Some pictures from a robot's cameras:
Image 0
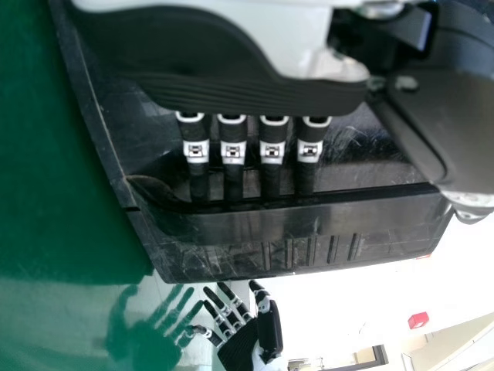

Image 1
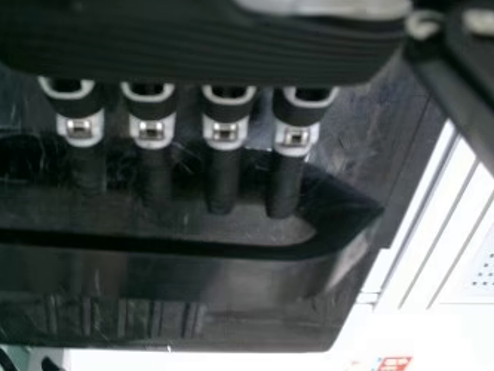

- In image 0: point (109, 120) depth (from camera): 14.6 cm
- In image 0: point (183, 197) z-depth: 18.0 cm
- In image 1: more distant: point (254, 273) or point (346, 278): point (346, 278)
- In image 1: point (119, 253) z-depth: 22.0 cm
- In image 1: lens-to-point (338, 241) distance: 23.4 cm
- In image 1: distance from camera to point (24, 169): 20.5 cm
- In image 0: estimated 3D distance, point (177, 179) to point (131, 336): 12.6 cm
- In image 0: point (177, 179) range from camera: 17.3 cm
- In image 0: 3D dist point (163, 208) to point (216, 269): 8.7 cm
